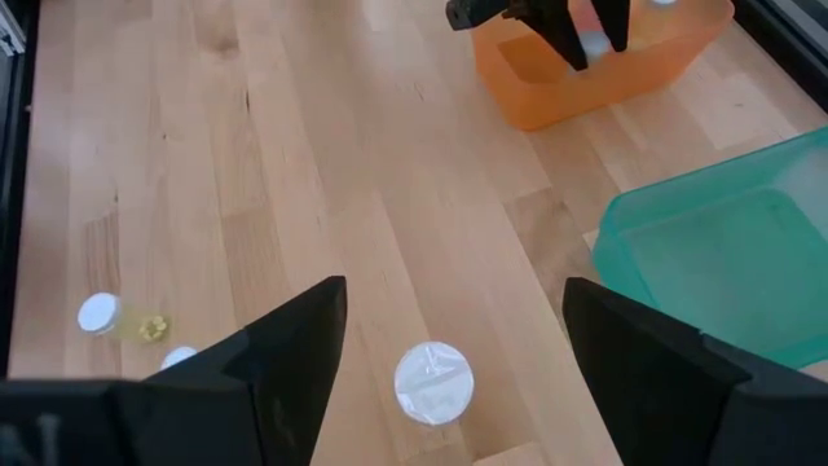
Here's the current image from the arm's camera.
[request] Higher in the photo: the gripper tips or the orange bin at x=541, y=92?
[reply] the orange bin at x=541, y=92
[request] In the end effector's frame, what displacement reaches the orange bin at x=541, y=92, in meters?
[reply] right by 0.092m, up by 0.042m and forward by 0.259m
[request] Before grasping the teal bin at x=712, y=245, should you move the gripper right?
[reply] yep
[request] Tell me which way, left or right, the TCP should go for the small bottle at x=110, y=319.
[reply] left
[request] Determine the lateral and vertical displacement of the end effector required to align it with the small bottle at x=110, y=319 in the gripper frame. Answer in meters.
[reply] left by 0.214m and down by 0.098m
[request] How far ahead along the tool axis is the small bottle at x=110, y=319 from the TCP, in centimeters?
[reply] 14.5cm
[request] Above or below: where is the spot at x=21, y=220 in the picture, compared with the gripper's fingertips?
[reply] above
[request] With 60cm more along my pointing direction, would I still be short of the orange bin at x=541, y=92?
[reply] nope
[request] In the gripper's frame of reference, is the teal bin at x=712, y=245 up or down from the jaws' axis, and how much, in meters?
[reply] down by 0.068m
